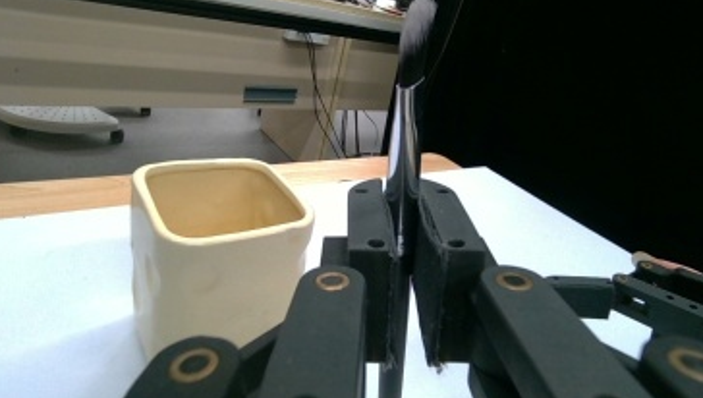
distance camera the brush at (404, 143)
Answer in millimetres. Approx. 96 mm
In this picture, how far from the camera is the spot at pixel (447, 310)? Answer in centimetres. Approx. 8.1 cm
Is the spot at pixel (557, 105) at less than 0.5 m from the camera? No
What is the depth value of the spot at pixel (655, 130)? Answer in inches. Approx. 42.0 in
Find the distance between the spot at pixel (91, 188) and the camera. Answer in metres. Approx. 0.423 m
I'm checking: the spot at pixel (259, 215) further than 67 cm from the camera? No
